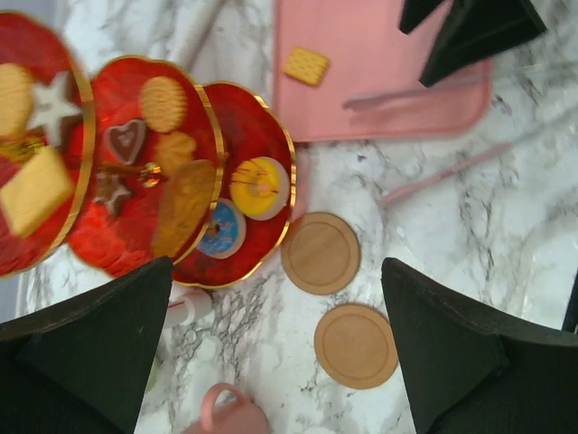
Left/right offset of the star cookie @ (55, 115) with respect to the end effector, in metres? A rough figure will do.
0.13 m to the left
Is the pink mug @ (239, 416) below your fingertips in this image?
yes
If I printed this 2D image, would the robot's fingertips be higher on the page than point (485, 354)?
yes
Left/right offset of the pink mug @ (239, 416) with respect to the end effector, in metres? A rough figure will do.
0.05 m to the left
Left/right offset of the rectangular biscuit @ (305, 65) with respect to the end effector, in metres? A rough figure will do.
0.02 m to the right
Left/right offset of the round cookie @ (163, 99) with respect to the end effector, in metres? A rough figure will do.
0.10 m to the left
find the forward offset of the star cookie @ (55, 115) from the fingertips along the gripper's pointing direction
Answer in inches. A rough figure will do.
4 in
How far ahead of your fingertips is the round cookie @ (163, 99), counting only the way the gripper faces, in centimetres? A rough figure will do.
20 cm
